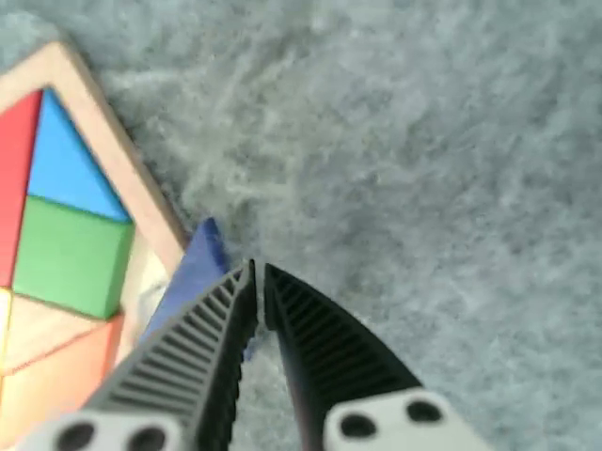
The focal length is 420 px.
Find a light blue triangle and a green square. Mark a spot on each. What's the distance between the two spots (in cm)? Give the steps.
Light blue triangle: pixel (66, 176), depth: about 13.8 cm
Green square: pixel (73, 251), depth: about 14.1 cm
Gap in the image plane: about 2.5 cm
Depth gap = 14.1 - 13.8 = 0.3 cm
Distance = sqrt(gap in the image plane^2 + depth gap^2) = sqrt(2.5^2 + 0.3^2) = 2.5 cm
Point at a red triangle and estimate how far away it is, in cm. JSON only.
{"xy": [20, 119], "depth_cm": 13.6}
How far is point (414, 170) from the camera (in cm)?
13.3
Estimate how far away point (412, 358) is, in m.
0.145
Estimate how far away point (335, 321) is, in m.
0.101
